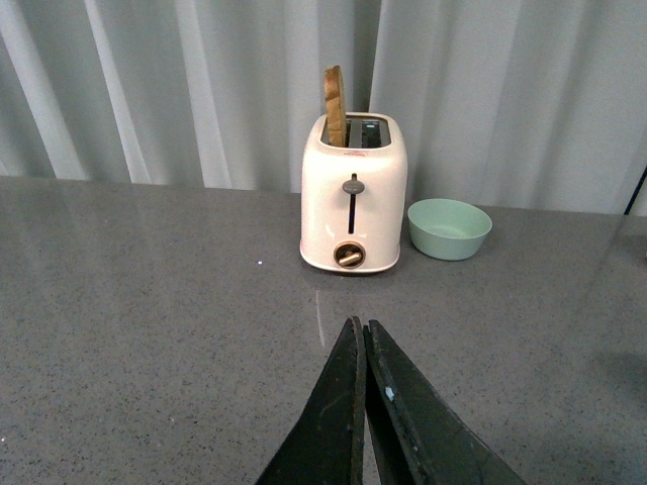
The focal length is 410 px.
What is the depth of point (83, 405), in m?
0.361
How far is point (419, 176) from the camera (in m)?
0.731
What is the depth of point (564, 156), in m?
0.674
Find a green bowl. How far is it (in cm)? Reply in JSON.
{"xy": [446, 224], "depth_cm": 64.2}
